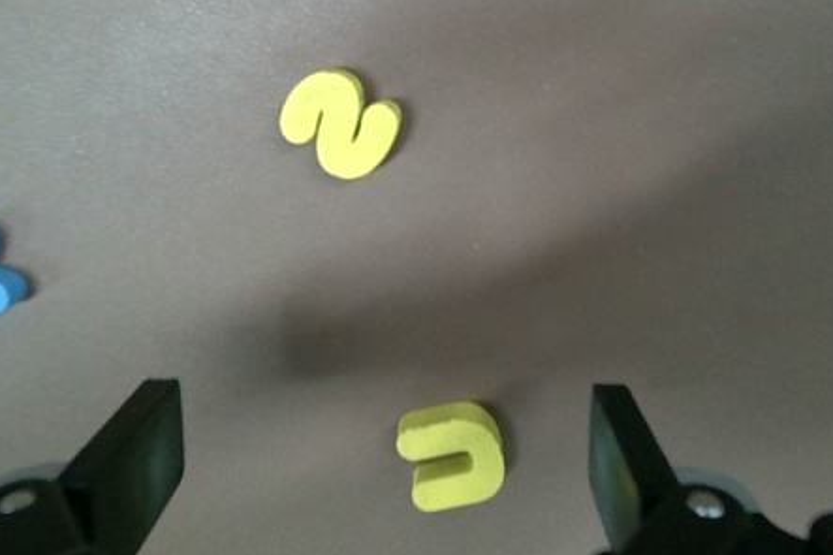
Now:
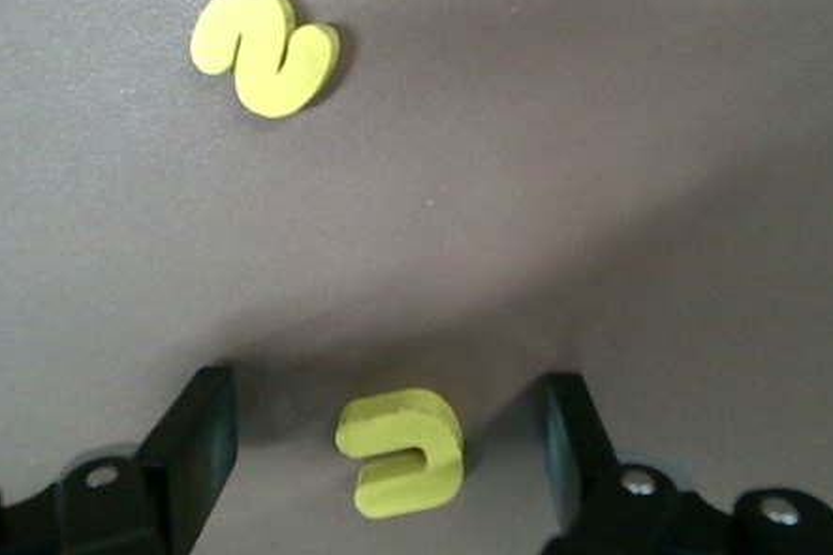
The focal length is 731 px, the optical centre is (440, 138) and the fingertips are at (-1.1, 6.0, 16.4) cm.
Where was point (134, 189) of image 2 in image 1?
[226, 235]
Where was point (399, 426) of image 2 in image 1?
[450, 433]
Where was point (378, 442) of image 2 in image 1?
[432, 447]
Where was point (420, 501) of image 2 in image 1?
[467, 497]
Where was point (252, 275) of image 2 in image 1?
[324, 307]
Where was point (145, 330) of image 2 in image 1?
[232, 353]
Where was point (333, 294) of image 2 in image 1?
[392, 321]
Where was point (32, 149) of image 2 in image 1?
[139, 202]
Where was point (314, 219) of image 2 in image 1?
[379, 259]
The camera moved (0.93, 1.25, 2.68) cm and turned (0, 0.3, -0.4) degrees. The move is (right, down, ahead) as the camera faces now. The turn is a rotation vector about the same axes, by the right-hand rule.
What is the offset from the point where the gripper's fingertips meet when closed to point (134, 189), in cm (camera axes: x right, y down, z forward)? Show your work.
In image 1: (226, 235)
Lens distortion: small
Corrected for the turn = (226, 235) rotated by (0, -0.3, 0.4) degrees = (221, 234)
Parallax in x = 221 - 134 = 87 px
Pixels from centre = 221 - 440 = -219 px
Depth = (focal length × move right - pixels from centre × move ahead) / parallax = (731 × 0.93 - (-219) × 2.68) / 87 = (679.83 - (-586.92)) / 87 = 1266.75 / 87 = 14.6 cm
Right of the camera = (x - centre x) × depth / focal length = (134 - 440) × 14.6 / 731 = -6.1 cm
Down from the camera = (y - centre y) × depth / focal length = (189 - 138) × 14.6 / 731 = 1.0 cm
Offset = (right, down, depth) - fingertips = (-6.1, 1.0, 14.6) - (-1.1, 6.0, 16.4) = (-5.0, -5.0, -1.8) cm
Between the fingers? no
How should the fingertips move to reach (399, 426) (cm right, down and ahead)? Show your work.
In image 1: (450, 433)
Lens distortion: small
Corrected for the turn = (450, 433) rotated by (0, -0.3, 0.4) degrees = (444, 433)
Parallax in x = 444 - 399 = 45 px
Pixels from centre = 444 - 440 = 4 px
Depth = (focal length × move right - pixels from centre × move ahead) / parallax = (731 × 0.93 - 4 × 2.68) / 45 = (679.83 - 10.72) / 45 = 669.11 / 45 = 14.9 cm
Right of the camera = (x - centre x) × depth / focal length = (399 - 440) × 14.9 / 731 = -0.8 cm
Down from the camera = (y - centre y) × depth / focal length = (426 - 138) × 14.9 / 731 = 5.9 cm
Offset = (right, down, depth) - fingertips = (-0.8, 5.9, 14.9) - (-1.1, 6.0, 16.4) = (0.3, -0.1, -1.5) cm
Between the fingers? yes
